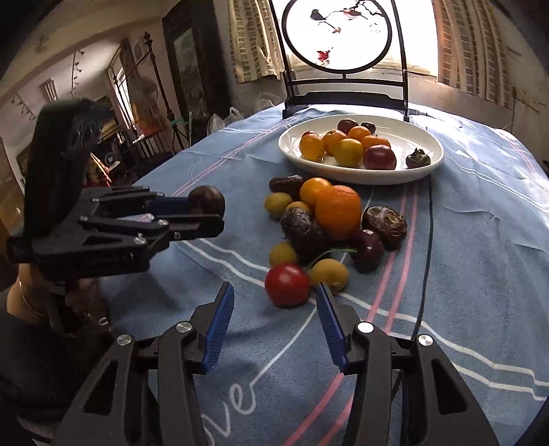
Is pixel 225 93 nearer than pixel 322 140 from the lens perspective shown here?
No

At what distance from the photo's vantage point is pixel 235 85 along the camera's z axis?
4.522 feet

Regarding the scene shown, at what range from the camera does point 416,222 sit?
0.172 m

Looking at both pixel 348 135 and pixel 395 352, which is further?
pixel 348 135

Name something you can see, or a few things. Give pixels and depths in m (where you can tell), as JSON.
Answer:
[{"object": "red tomato", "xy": [287, 284], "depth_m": 0.130}, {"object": "cherry", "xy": [367, 249], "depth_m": 0.139}, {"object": "thin black cable", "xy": [430, 242]}]

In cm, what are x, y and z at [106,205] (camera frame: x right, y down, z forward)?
(-14.1, -2.3, 13.4)

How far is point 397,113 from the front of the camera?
473 millimetres

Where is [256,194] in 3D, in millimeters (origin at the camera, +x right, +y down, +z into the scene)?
(-24, -48, 258)

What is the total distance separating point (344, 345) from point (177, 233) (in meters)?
0.118

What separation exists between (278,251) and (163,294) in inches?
4.04

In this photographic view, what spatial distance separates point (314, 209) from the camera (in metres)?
0.186

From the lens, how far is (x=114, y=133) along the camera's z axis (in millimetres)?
2952

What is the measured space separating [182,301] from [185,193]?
213mm

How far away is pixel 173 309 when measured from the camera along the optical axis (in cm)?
14.0

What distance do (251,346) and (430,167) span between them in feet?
0.802

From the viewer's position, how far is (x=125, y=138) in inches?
121.13

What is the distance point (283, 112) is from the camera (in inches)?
21.69

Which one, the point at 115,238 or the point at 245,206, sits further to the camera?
the point at 245,206
